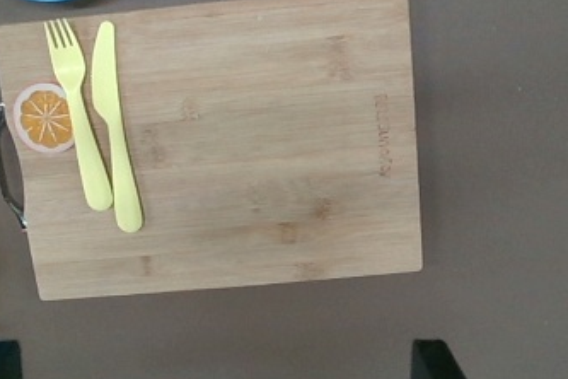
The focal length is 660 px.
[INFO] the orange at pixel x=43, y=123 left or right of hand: left
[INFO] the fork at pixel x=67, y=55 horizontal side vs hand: left
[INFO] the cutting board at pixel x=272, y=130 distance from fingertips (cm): 37.4
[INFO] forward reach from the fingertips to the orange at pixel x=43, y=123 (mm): 373
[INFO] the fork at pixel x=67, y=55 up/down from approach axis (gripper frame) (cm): up: 6.9
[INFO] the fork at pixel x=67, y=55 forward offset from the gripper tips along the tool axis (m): 0.365
